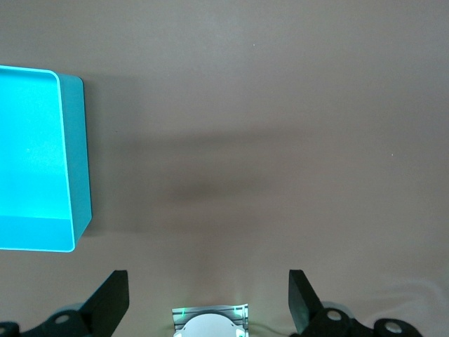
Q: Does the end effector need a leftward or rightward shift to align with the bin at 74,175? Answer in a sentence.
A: I'd say left.
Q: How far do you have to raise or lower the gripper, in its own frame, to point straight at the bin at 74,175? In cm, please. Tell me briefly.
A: 2.7 cm up in the tool frame.
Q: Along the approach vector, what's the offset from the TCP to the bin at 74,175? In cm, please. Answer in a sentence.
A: That'd be 31.8 cm.
